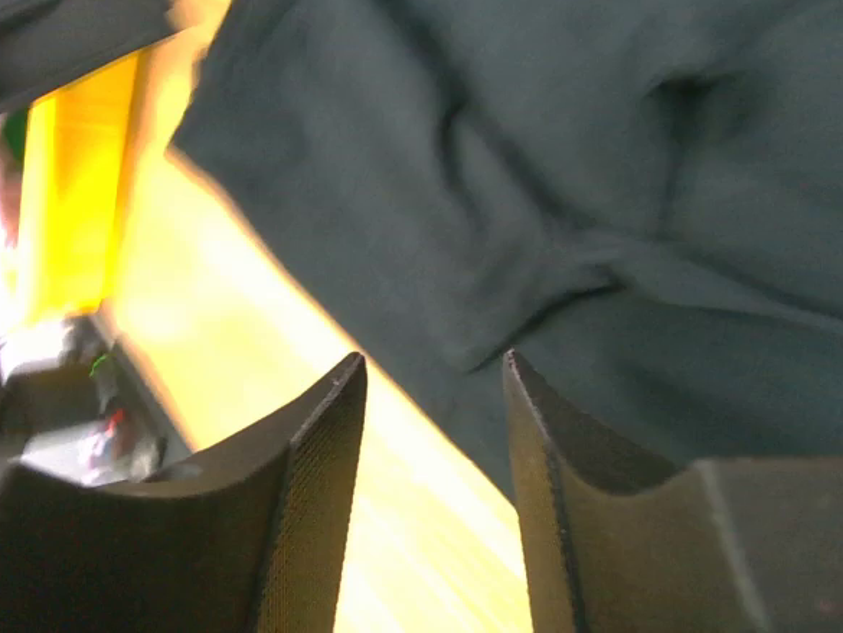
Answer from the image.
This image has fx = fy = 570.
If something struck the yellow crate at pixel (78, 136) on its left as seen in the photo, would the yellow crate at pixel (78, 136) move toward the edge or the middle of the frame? The middle
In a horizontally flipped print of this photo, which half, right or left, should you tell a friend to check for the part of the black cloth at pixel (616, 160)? Left
